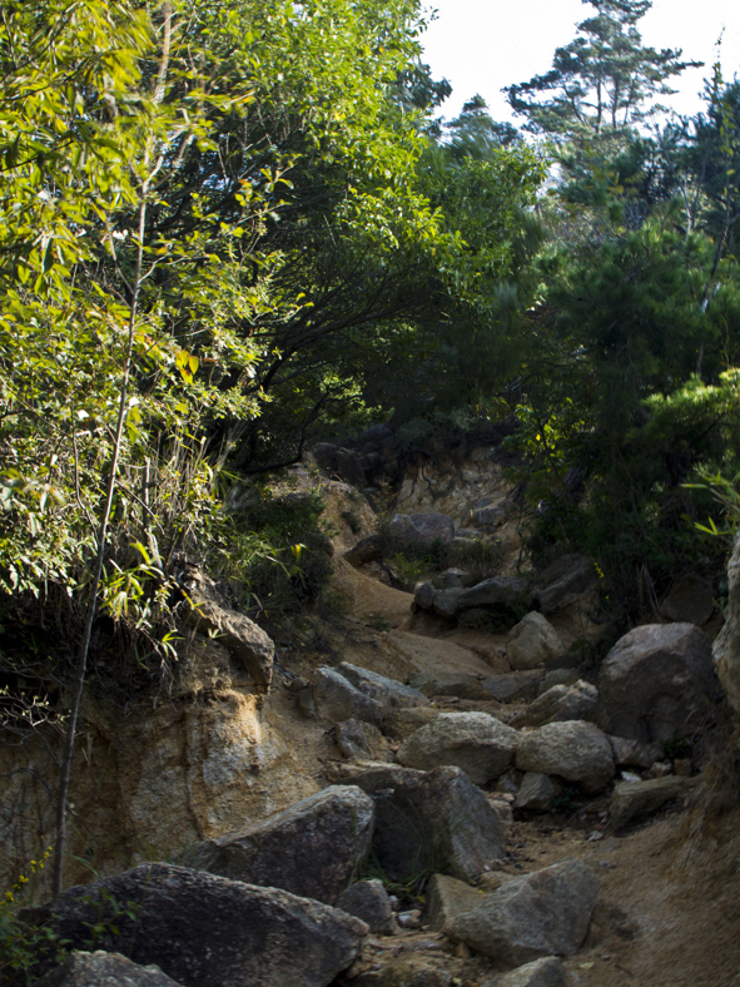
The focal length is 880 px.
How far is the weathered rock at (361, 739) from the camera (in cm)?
634.0
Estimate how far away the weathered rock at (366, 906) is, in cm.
401.6
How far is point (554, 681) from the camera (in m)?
8.13
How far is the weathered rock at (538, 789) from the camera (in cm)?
546.1
